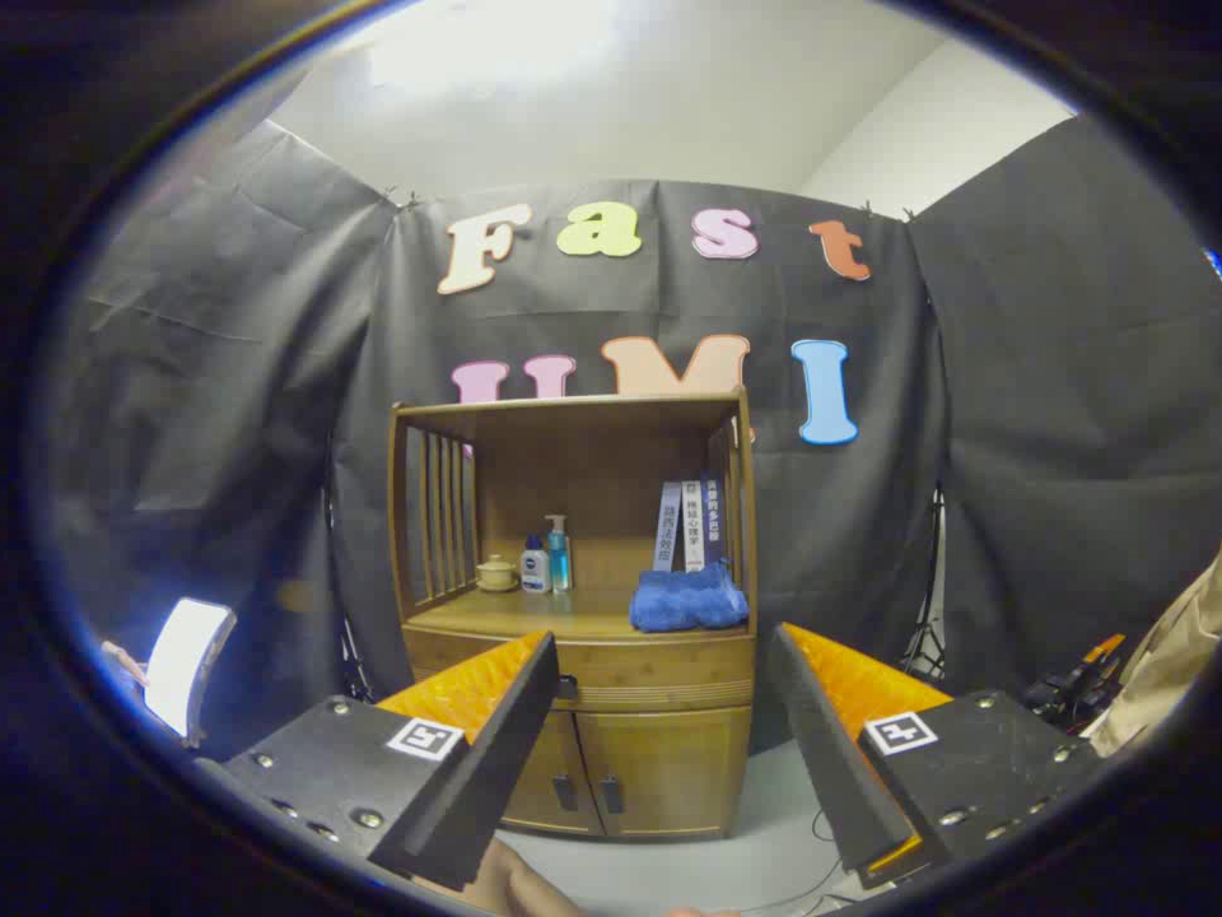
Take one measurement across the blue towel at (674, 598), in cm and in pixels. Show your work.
True size ≈ 16.3 cm
Edges: (632, 601), (742, 594)
Size in the image = √((742 − 632)² + (601 − 594)²) = 110 px
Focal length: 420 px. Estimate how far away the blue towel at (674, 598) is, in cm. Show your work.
Distance from the camera = focal length × true size / size in the image = 420 × 16.3 / 110 = 62.2 cm
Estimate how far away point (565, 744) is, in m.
0.519
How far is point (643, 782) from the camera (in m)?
0.535
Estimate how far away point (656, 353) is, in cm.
96.3
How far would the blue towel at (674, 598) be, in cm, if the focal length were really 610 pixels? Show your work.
Distance from the camera = focal length × true size / size in the image = 610 × 16.3 / 110 = 90.4 cm
